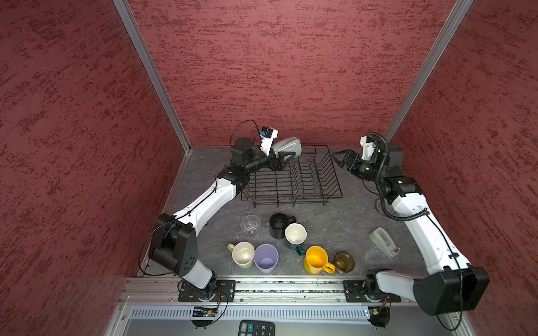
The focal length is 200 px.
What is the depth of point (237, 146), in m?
0.612
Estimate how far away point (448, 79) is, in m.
0.800
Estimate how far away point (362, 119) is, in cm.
112.6
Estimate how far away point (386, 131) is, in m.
1.178
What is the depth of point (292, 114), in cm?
109.0
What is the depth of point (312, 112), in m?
1.081
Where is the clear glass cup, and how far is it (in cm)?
(250, 225), 91.5 cm
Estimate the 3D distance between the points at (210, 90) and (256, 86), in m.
0.227
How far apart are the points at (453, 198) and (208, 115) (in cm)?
116.1
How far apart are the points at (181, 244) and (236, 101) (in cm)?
77.4
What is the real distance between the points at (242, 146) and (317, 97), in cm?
57.9
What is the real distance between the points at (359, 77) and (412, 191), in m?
0.633
